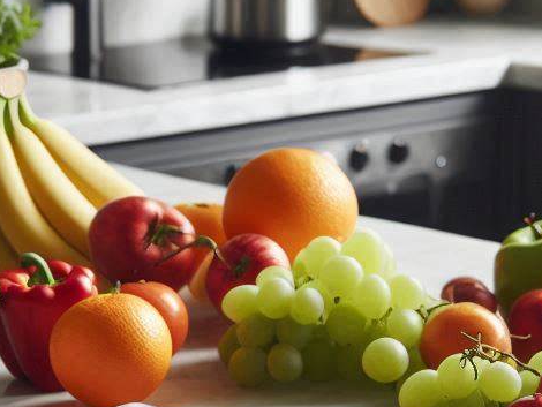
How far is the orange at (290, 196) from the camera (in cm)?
183.7
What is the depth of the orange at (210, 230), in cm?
189.2
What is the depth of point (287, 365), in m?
1.608
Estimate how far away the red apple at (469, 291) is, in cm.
170.2
